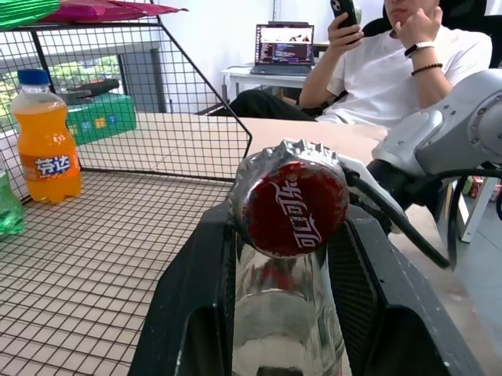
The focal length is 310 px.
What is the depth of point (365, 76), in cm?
93.1
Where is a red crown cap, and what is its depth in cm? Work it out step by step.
Pixel: (292, 204)
Opposite edges: (235, 215), (346, 182)
Size in pixels = √((346 − 235)² + (215 − 182)²) = 116 px
Physical size ≈ 2.7 cm
Depth = focal length × physical size / size in pixels = 310 × 2.7 / 116 = 7.2 cm
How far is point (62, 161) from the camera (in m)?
0.366
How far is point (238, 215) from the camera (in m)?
0.075
